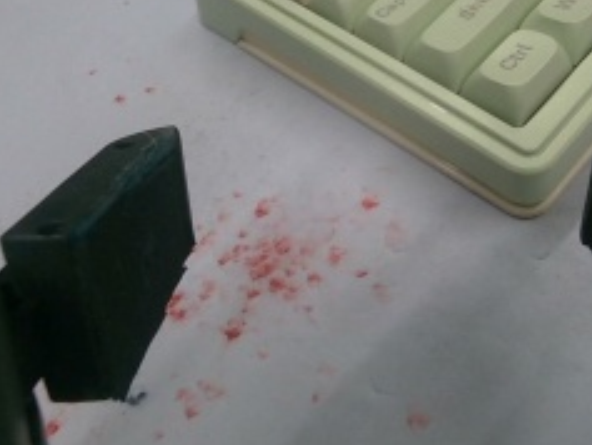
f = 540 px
Does pixel (x=136, y=273) appear closer to the camera than pixel (x=133, y=26) in this picture? Write 1 for yes and 0 for no. 1
Could you work out the distance between pixel (x=565, y=71) and pixel (x=560, y=431), in mm? No need to be exact. Leave out the unit. 82
What's the z-distance of pixel (x=73, y=213) from the camera, in mm? No need to be exact. Leave out the unit. 78
Depth comparison between pixel (x=213, y=218) and pixel (x=563, y=403): which is farther? pixel (x=213, y=218)
Give me the range from the camera to pixel (x=565, y=71). [mm] No need to be exact. Leave out the unit. 123
